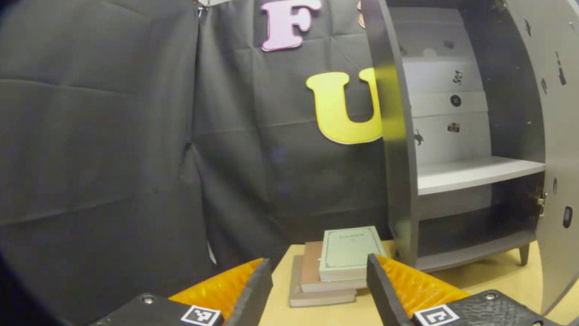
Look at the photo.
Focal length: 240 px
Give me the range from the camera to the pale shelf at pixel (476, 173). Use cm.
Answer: 42.7cm
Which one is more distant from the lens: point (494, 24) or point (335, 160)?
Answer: point (335, 160)
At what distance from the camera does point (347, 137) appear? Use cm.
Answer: 87.9cm
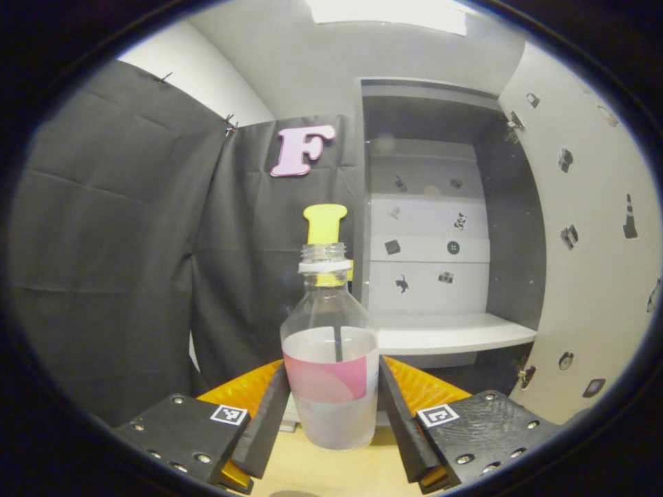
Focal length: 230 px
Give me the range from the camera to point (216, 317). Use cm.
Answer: 87.5cm
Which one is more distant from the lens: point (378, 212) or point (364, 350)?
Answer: point (378, 212)
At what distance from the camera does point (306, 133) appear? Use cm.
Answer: 99.1cm
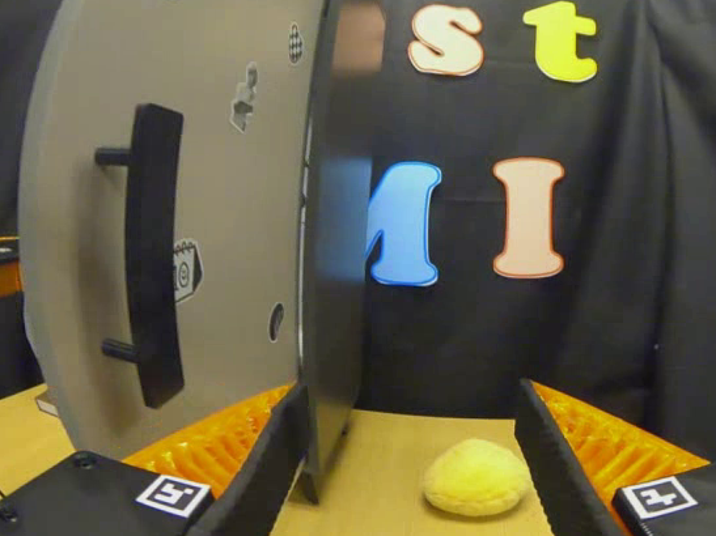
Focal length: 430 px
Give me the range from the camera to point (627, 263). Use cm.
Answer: 79.4cm
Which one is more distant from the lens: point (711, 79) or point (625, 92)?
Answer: point (625, 92)
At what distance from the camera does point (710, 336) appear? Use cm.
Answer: 59.8cm
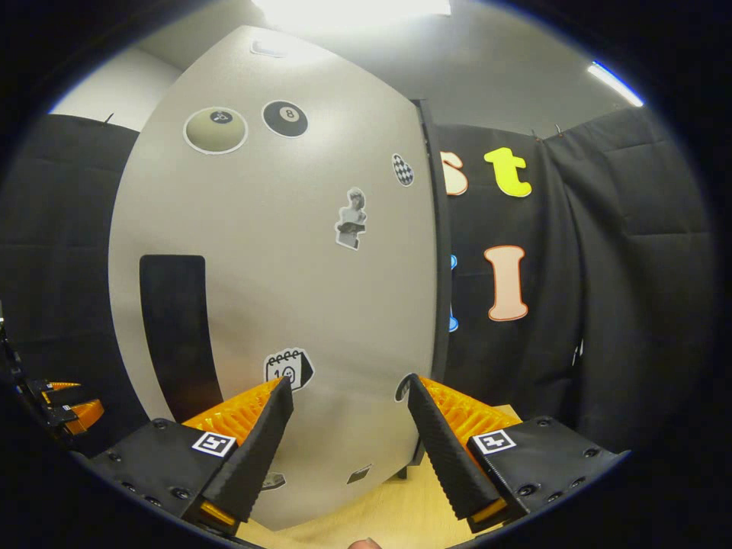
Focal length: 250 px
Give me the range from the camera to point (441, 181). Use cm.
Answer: 34.1cm
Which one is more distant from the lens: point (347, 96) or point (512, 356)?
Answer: point (512, 356)
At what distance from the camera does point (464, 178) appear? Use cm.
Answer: 88.8cm
